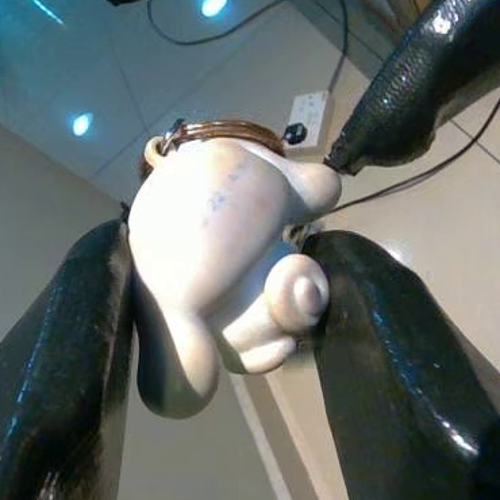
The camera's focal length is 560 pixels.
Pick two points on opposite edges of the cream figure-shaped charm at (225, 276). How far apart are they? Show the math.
Actual size: about 4.7 cm
Edge pixels: (211, 397), (244, 123)
Size in the image = sqrt((244 - 211)^2 + (397 - 123)^2) = 276 px
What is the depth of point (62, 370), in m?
0.06
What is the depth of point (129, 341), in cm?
8.0
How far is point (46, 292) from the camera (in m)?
0.08
